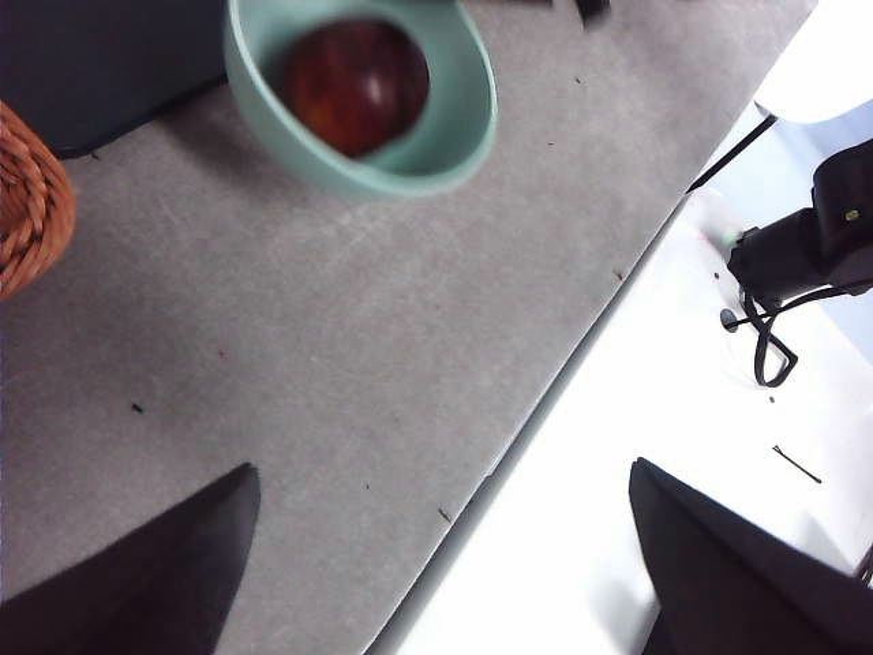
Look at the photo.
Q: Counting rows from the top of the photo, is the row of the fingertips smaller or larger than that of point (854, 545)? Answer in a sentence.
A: The row number is smaller for the fingertips.
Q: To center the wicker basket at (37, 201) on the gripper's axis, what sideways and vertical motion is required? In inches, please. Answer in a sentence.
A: In the gripper frame, pointing the fingers straight at the wicker basket at (37, 201) calls for a shift of 5.8 in left and 1.4 in up.
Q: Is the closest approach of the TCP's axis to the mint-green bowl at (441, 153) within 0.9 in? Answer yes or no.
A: no
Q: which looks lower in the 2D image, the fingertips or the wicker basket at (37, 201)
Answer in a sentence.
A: The fingertips are lower in the 2D image.
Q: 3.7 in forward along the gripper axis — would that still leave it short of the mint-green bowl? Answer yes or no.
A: yes
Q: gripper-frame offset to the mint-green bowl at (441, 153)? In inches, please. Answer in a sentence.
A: It's 0.1 in left, 1.8 in up and 8.3 in forward.
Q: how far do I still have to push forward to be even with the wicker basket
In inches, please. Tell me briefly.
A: 4.6 in more.
